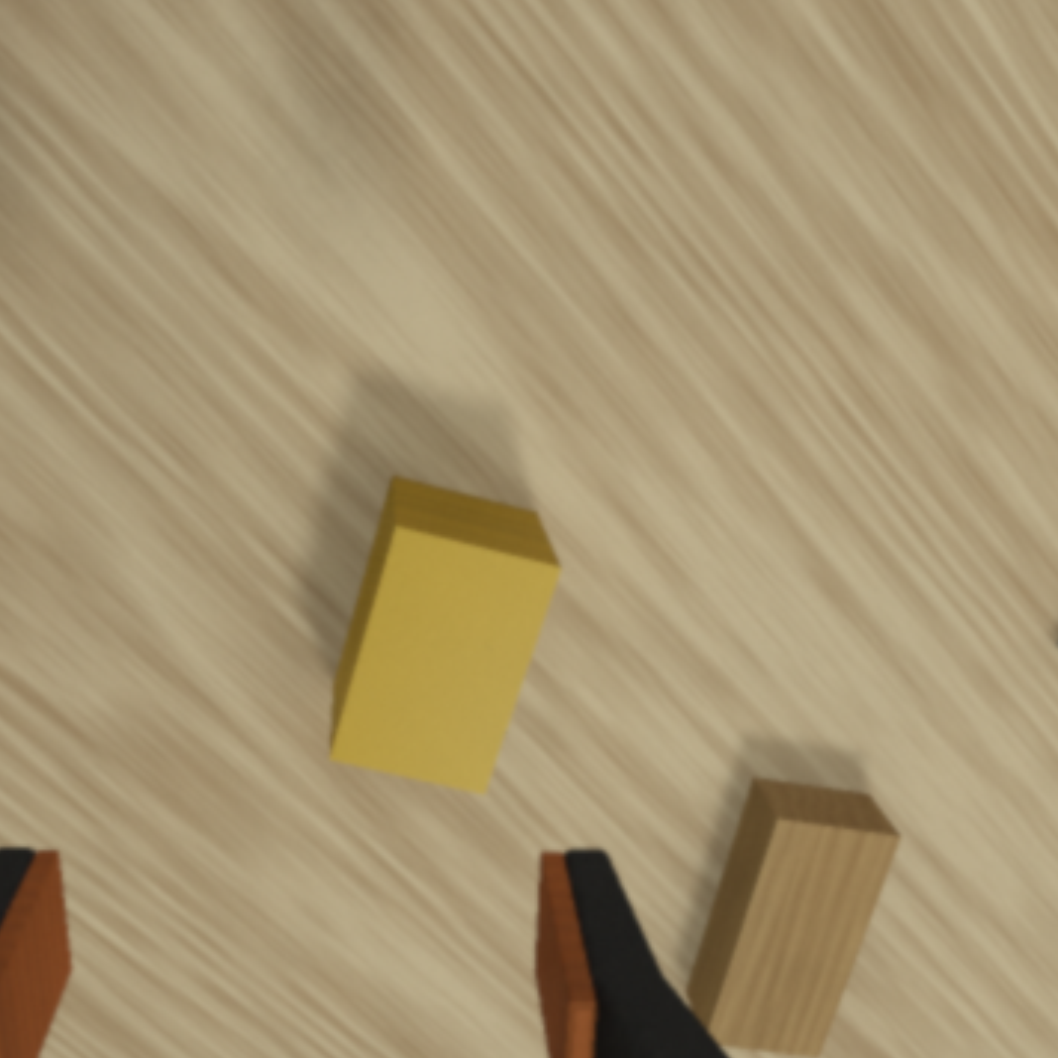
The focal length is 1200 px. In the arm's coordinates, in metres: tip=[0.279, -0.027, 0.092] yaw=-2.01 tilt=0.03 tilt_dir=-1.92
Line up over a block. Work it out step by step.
Block: at (441, 634)
Spot straight below the gripper: (328, 573)
Gap right in the picture: about 0.020 m
Gap up in the picture: about 0.000 m
Picture right, in the arm's axes = (cos(yaw), sin(yaw)) = (cos(-2.01), sin(-2.01)) = (-0.425, -0.905)
Picture up, in the arm's axes = (-sin(yaw), cos(yaw)) = (0.905, -0.425)
Move = gap right * picture right + gap up * picture up = 0.020 * (-0.425, -0.905) + 0.000 * (0.905, -0.425) = (-0.009, -0.018) m
Goal = tip + move = (0.279, -0.027) + (-0.009, -0.018) = (0.270, -0.045) m
Distance to move = sqrt((-0.009)^2 + (-0.018)^2) = 0.02012 m
Lined up before the move (within 0.02 m)? 0.02012 >= 0.02, so no
